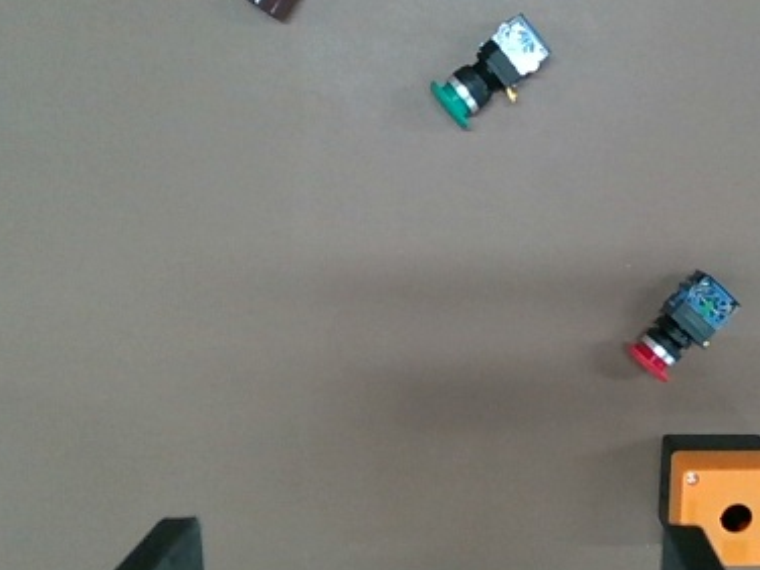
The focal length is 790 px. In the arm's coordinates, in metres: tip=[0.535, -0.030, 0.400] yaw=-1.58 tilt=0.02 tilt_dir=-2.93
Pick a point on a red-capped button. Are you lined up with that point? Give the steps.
Red-capped button: pixel (682, 324)
Spot straight below the gripper: (467, 264)
Offset right in the picture ≈ 0.149 m
Offset up in the picture ≈ -0.041 m
Picture right, in the arm's axes = (cos(yaw), sin(yaw)) = (cos(-1.58), sin(-1.58)) = (-0.009, -1.000)
Picture up, in the arm's axes = (-sin(yaw), cos(yaw)) = (1.000, -0.009)
Move = offset right · picture right + offset up · picture up = 0.149 · (-0.009, -1.000) + (-0.041) · (1.000, -0.009) = (-0.042, -0.149) m
Goal = tip + move = (0.535, -0.030) + (-0.042, -0.149) = (0.493, -0.179) m
Distance to move = √((-0.042)² + (-0.149)²) = 0.155 m
Lined up (within 0.02 m)? 0.155 ≥ 0.02, so no
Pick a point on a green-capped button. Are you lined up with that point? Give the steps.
Green-capped button: pixel (490, 77)
Spot straight below the gripper: (467, 264)
Offset right in the picture ≈ 0.017 m
Offset up in the picture ≈ 0.128 m
Picture right, in the arm's axes = (cos(yaw), sin(yaw)) = (cos(-1.58), sin(-1.58)) = (-0.009, -1.000)
Picture up, in the arm's axes = (-sin(yaw), cos(yaw)) = (1.000, -0.009)
Move = offset right · picture right + offset up · picture up = 0.017 · (-0.009, -1.000) + 0.128 · (1.000, -0.009) = (0.128, -0.018) m
Goal = tip + move = (0.535, -0.030) + (0.128, -0.018) = (0.663, -0.048) m
Distance to move = √(0.128² + (-0.018)²) = 0.129 m
Lined up (within 0.02 m)? 0.129 ≥ 0.02, so no
